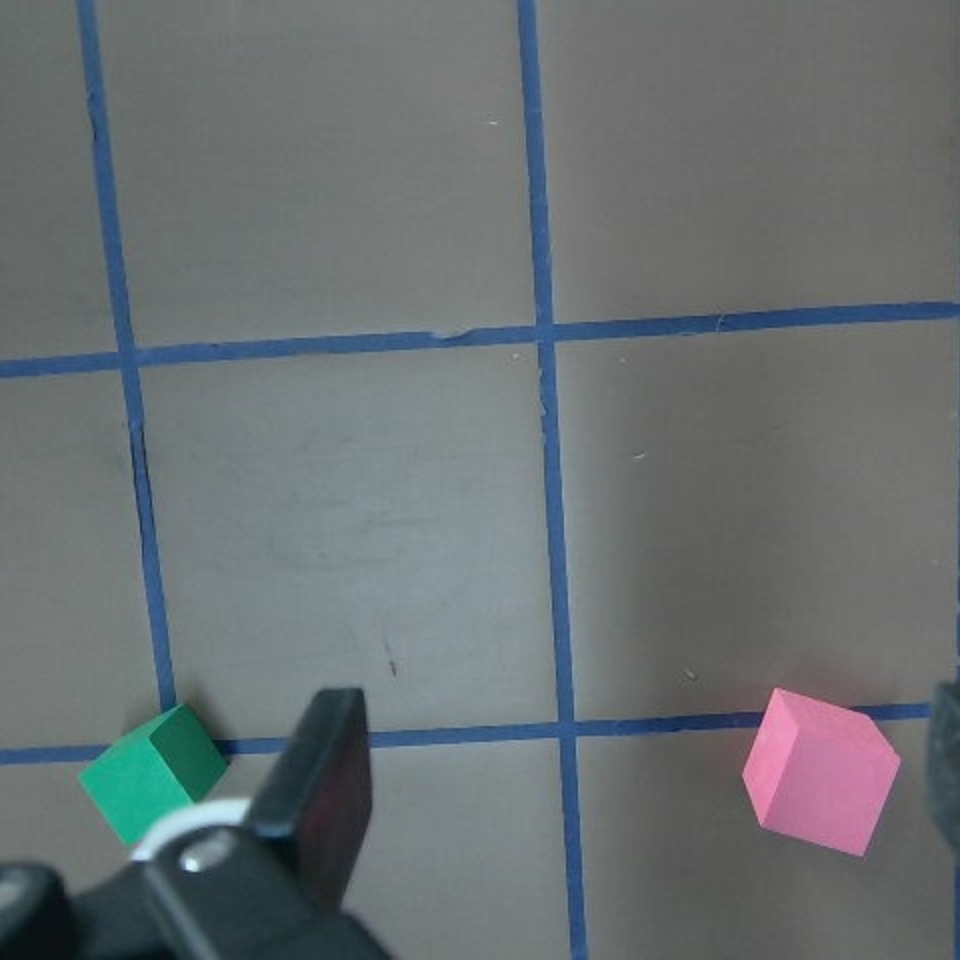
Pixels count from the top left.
**Question:** Which is nearer the left edge of the frame, the green cube at (161, 769) or the pink cube at (819, 771)?
**Answer:** The green cube

**Question:** To widen the gap between the green cube at (161, 769) and the pink cube at (819, 771), which way in the picture should the green cube at (161, 769) be slid, right or left?
**Answer:** Left

